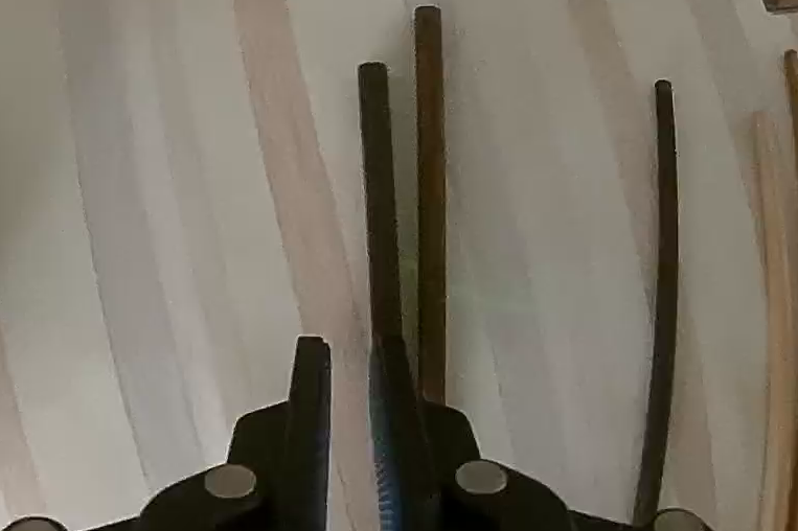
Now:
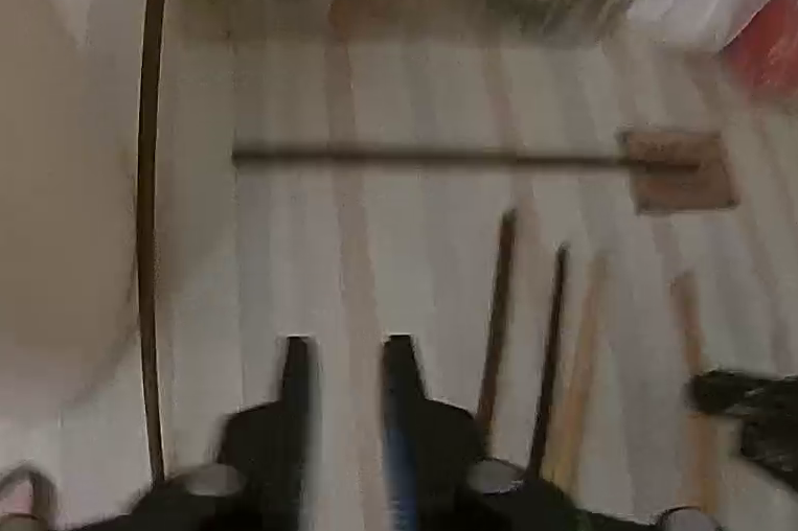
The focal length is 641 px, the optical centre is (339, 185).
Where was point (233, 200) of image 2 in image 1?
[64, 90]
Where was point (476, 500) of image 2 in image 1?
on the gripper
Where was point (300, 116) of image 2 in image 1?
out of view
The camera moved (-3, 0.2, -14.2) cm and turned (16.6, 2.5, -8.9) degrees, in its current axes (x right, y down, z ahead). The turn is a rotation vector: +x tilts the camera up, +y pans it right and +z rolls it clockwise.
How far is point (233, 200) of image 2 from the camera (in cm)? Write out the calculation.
In image 1: (64, 90)
Lens distortion: too large to triangulate
Depth ≈ 29.3 cm
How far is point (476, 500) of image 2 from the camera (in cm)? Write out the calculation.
In image 1: it moves with the camera, so can't triangulate
Depth ≈ 7.3 cm
